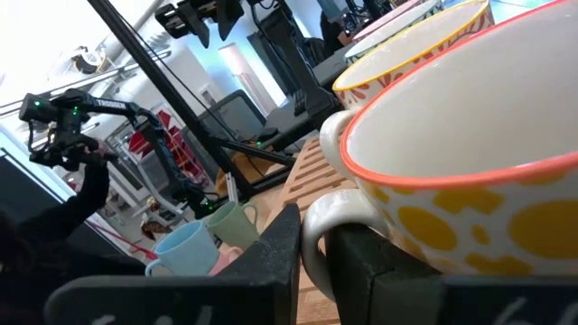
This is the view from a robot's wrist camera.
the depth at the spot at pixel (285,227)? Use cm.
8.3cm
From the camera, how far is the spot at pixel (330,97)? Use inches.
28.8in
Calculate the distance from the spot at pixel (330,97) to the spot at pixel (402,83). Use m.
0.636m
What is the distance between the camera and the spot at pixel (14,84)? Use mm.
3273mm
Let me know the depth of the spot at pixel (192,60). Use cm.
524.7cm
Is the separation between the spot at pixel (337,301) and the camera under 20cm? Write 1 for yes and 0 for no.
1
